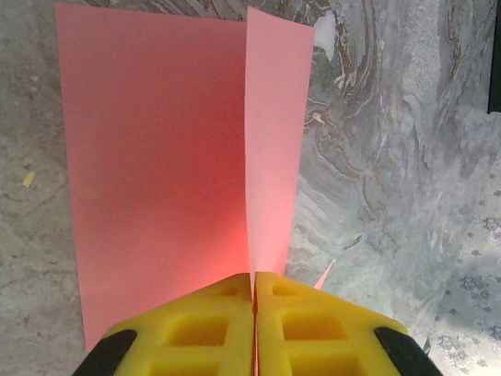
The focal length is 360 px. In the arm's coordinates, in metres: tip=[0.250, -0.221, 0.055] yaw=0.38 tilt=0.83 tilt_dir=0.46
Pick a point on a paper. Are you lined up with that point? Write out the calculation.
Paper: at (160, 146)
Where the gripper would land if lowered straight down: (152, 224)
Error right in the image ≈ 0.006 m
Error up in the image ≈ 0.027 m
Image right, in the arm's axes = (cos(yaw), sin(yaw)) = (cos(0.38), sin(0.38)) = (0.929, 0.371)
Image up, in the arm's axes = (-sin(yaw), cos(yaw)) = (-0.371, 0.929)
Move = error right × image right + error up × image up = 0.006 × (0.929, 0.371) + 0.027 × (-0.371, 0.929) = (-0.004, 0.027) m
Goal = tip + move = (0.250, -0.221) + (-0.004, 0.027) = (0.246, -0.194) m
Length of the move = √((-0.004)² + 0.027²) = 0.027 m
Lined up (within 0.02 m)? 0.027 ≥ 0.02, so no
